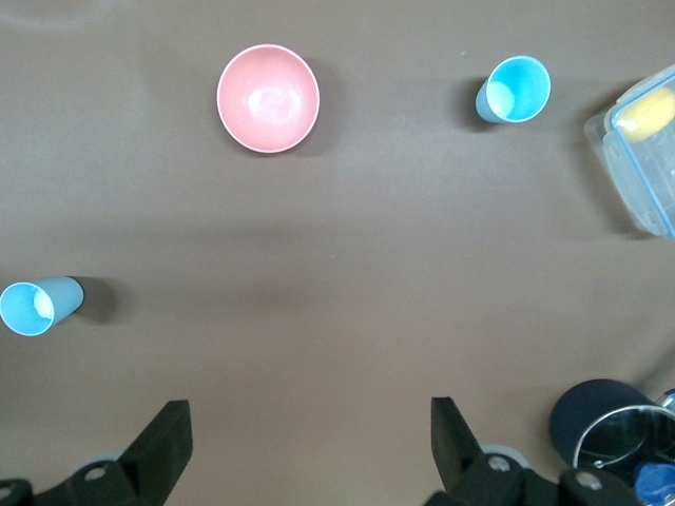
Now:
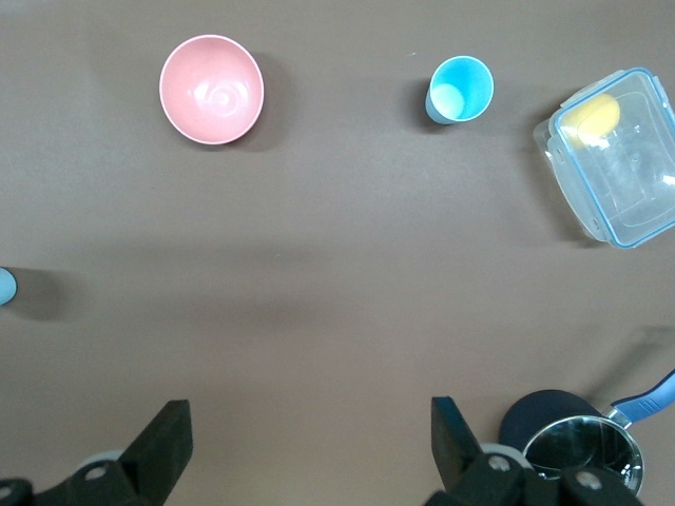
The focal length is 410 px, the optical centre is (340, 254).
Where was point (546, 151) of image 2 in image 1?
[600, 146]
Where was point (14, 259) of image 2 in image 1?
[79, 269]
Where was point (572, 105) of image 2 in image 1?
[629, 101]
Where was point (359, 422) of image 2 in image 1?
[412, 414]
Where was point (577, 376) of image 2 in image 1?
[627, 366]
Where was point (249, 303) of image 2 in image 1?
[305, 303]
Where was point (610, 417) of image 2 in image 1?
[664, 406]
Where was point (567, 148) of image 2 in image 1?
[624, 143]
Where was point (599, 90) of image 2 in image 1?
[657, 84]
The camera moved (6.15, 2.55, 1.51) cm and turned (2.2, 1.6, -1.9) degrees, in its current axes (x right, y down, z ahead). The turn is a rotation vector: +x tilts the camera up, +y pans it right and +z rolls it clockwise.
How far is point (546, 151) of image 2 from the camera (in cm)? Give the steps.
Match in image 1: (600, 146)
Lens distortion: small
Without the rotation = (600, 146) rotated by (-2.2, -1.6, 1.9) degrees = (585, 173)
Parallax in x = 585 − 546 = 39 px
Pixels from centre = 585 − 340 = 245 px
Depth = (focal length × move right − pixels from centre × move ahead) / parallax = (410 × 6.15 − 245 × 1.51) / 39 = (2521.5 − 369.95) / 39 = 2151.55 / 39 = 55.2 cm
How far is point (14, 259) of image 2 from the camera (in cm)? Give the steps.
Match in image 1: (79, 269)
Lens distortion: small
Without the rotation = (79, 269) rotated by (-2.2, -1.6, 1.9) degrees = (62, 276)
Parallax in x = 62 − 14 = 48 px
Pixels from centre = 62 − 340 = -278 px
Depth = (focal length × move right − pixels from centre × move ahead) / parallax = (410 × 6.15 − (-278) × 1.51) / 48 = (2521.5 − (-419.78)) / 48 = 2941.28 / 48 = 61.3 cm
